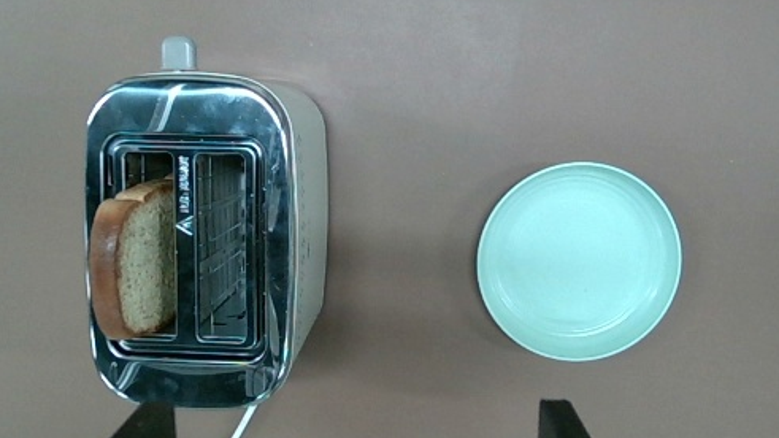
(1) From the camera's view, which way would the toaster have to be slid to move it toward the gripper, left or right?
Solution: right
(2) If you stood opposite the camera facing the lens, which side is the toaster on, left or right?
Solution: right
